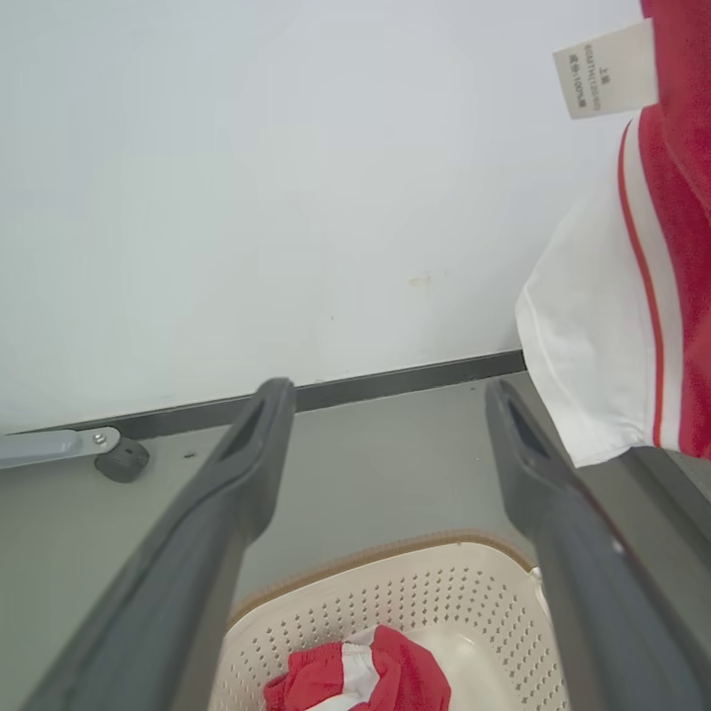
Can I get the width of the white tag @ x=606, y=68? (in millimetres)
30 millimetres.
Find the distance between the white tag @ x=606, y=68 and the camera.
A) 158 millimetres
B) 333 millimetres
A)
